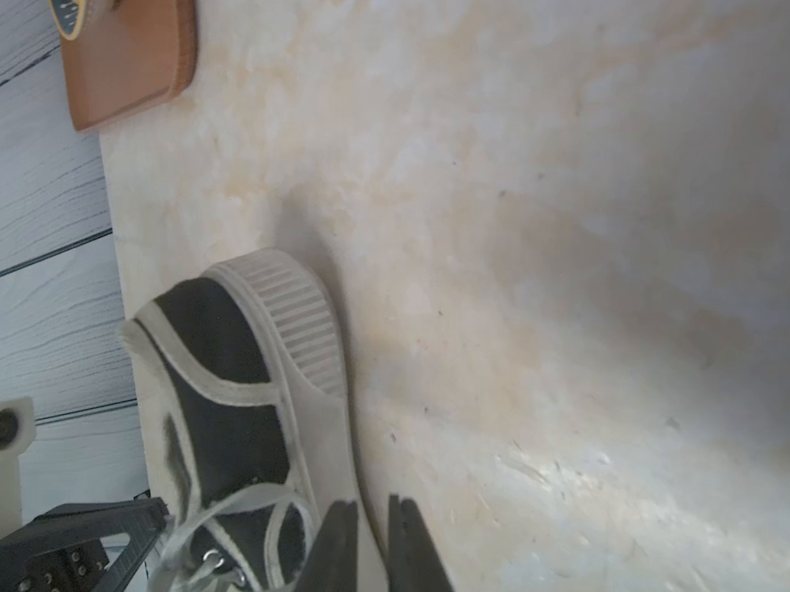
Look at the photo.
Operator: How far do the arm's fingertips sit from the shoe? Give it in millimetres.
Robot: about 86 millimeters
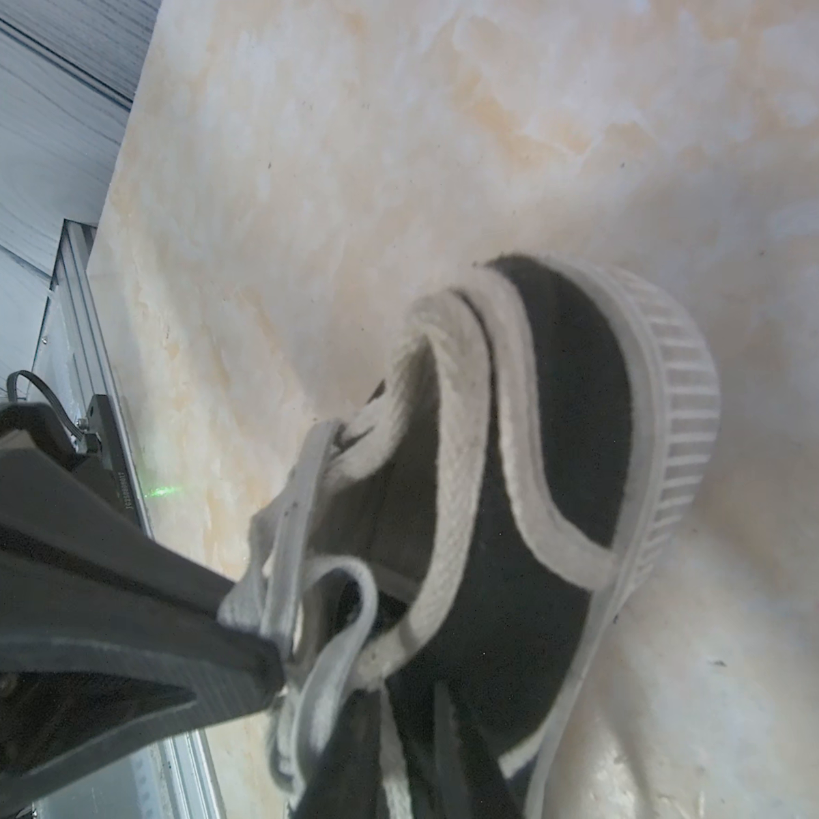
Operator: How far do the arm's fingertips sit from the shoe? Give it in millimetres.
Robot: about 42 millimeters
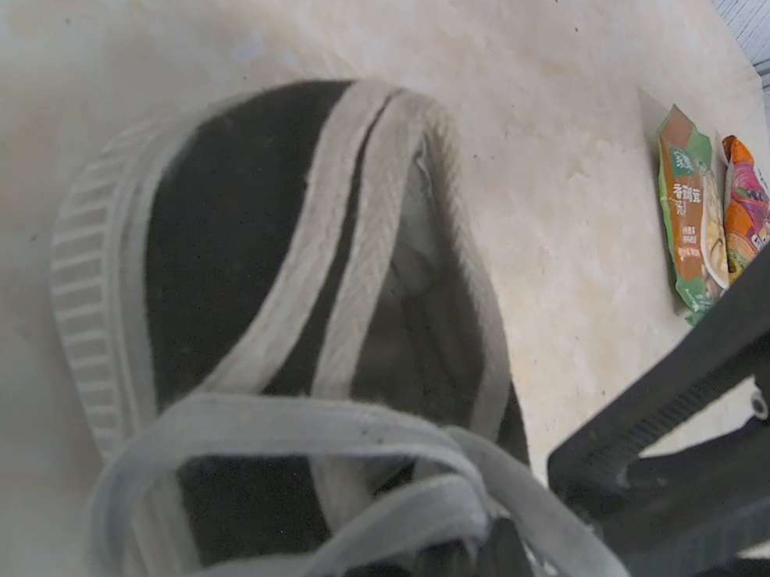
Operator: How far do the arm's fingertips sit from the green packet? Give it in millimetres.
Robot: about 349 millimeters
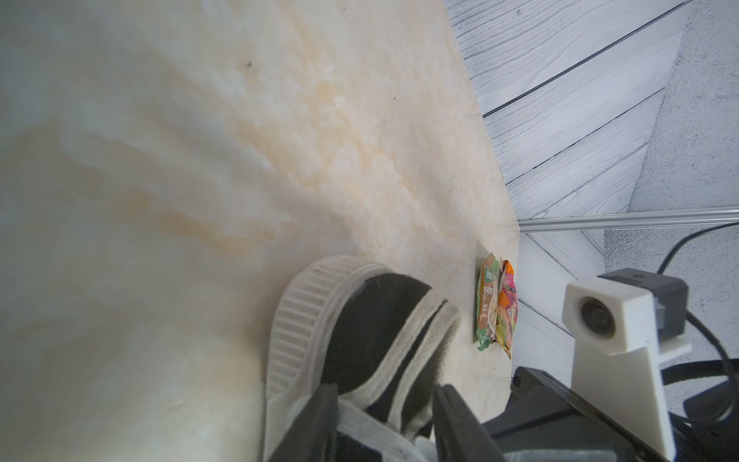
Operator: How far do the arm's fingertips sit from the green packet? Give it in millimetres.
Robot: about 384 millimeters
